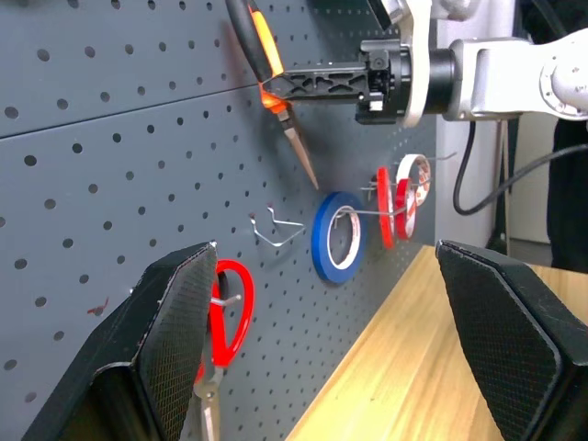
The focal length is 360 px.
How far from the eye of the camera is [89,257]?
21.2 cm

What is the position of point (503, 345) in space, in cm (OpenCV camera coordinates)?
(4.3, 2.5, 7.3)

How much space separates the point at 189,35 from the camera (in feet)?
0.807

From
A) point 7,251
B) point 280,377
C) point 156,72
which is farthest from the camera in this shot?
point 280,377

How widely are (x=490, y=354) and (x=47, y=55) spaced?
22.7 cm

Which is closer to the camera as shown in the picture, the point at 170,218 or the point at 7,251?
the point at 7,251

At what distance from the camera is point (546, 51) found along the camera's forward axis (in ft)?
0.820

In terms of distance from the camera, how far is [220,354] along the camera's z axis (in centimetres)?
28.1

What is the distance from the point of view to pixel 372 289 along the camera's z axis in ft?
1.849

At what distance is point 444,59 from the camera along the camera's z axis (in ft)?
0.869

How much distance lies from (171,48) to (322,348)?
0.377m

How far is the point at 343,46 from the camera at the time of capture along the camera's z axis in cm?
40.5

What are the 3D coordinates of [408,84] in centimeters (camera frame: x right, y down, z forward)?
(8.2, -10.0, 25.7)

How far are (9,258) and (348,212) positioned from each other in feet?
1.107

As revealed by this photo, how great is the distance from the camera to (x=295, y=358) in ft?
1.363

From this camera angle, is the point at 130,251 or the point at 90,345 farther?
the point at 130,251

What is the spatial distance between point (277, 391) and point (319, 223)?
0.190 m

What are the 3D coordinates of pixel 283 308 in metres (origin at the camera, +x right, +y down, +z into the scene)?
(-0.010, 0.088, 0.379)

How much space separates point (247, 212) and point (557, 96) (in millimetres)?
249

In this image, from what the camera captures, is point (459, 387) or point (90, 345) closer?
point (90, 345)

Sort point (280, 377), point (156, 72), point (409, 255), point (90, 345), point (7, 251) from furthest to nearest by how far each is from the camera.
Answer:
point (409, 255) → point (280, 377) → point (156, 72) → point (7, 251) → point (90, 345)

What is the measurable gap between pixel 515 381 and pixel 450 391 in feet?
1.444

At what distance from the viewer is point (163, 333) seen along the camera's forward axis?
0.226 feet
